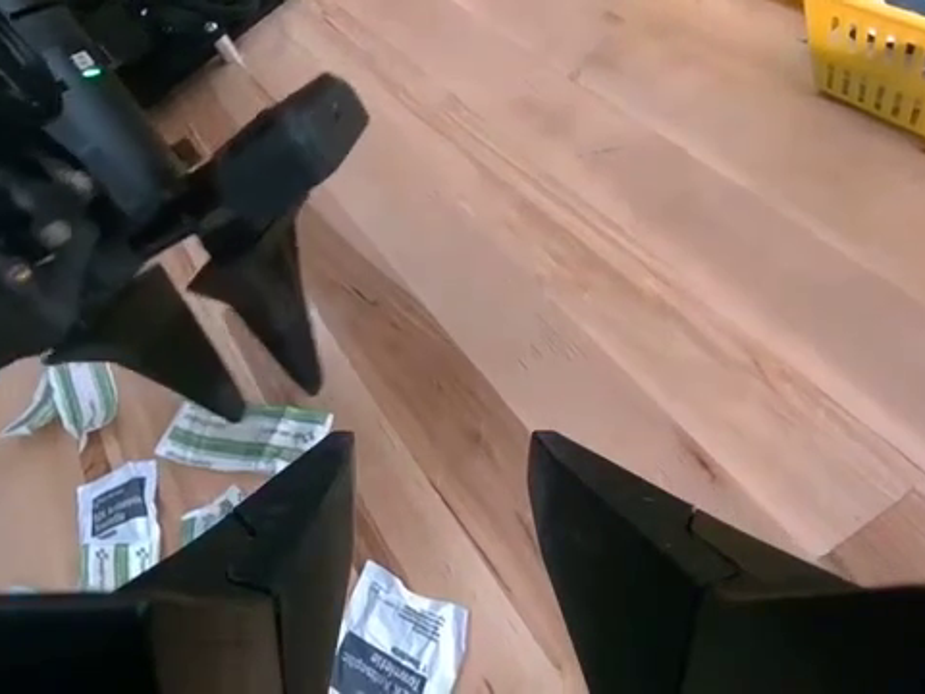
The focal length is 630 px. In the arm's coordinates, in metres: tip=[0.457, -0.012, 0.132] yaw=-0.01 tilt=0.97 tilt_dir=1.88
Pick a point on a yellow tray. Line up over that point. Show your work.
Yellow tray: at (904, 66)
Going straight down, the gripper lands at: (583, 588)
Error right in the image ≈ 0.141 m
Error up in the image ≈ 0.157 m
Image right, in the arm's axes = (cos(yaw), sin(yaw)) = (cos(-0.01), sin(-0.01)) = (1.000, -0.010)
Image up, in the arm's axes = (-sin(yaw), cos(yaw)) = (0.010, 1.000)
Move = error right × image right + error up × image up = 0.141 × (1.000, -0.010) + 0.157 × (0.010, 1.000) = (0.143, 0.156) m
Goal = tip + move = (0.457, -0.012) + (0.143, 0.156) = (0.600, 0.144) m
Distance to move = √(0.143² + 0.156²) = 0.212 m
Lined up to begin with (within 0.02 m)? 0.212 ≥ 0.02, so no
